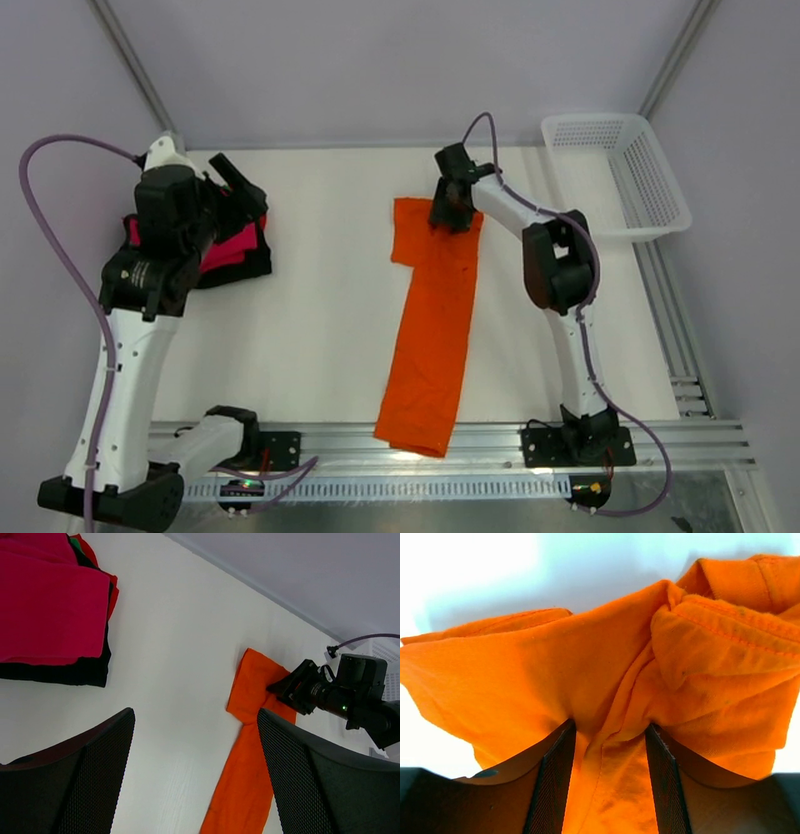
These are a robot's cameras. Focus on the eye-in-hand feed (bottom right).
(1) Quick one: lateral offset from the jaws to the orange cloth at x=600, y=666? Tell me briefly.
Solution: Approximately 0.4 cm to the left.
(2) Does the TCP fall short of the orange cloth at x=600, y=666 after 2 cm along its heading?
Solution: No.
